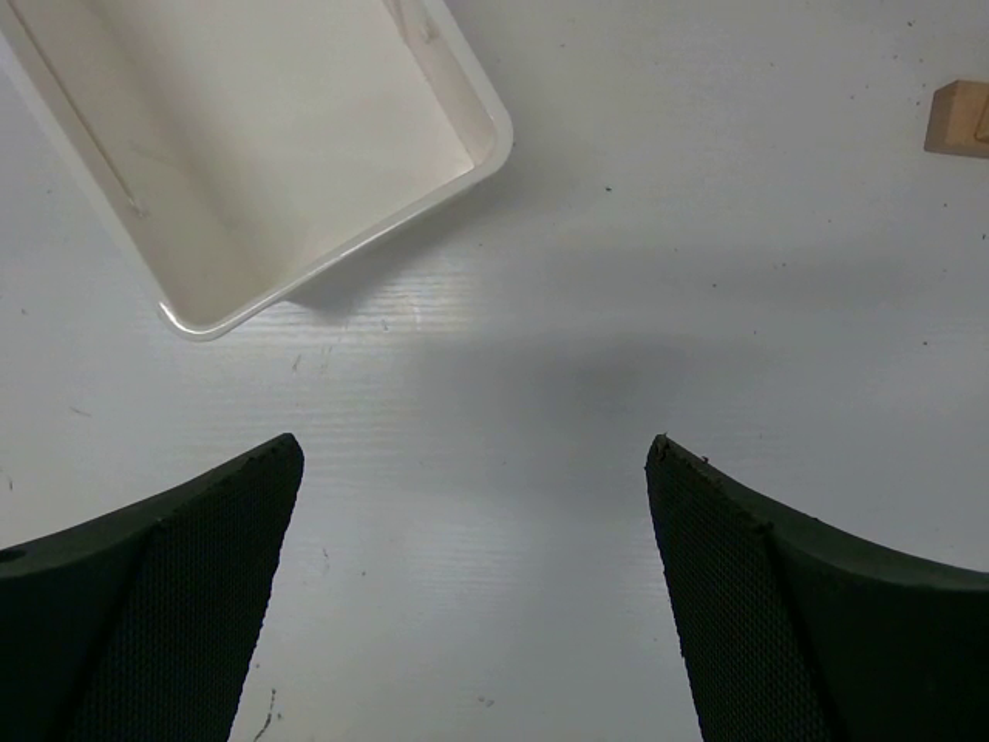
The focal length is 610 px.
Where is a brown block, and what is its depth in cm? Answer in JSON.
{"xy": [960, 115], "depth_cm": 28.7}
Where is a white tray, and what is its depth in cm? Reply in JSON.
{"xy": [249, 139], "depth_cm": 29.6}
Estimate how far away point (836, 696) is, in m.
0.067
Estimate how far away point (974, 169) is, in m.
0.304
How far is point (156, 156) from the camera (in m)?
0.267
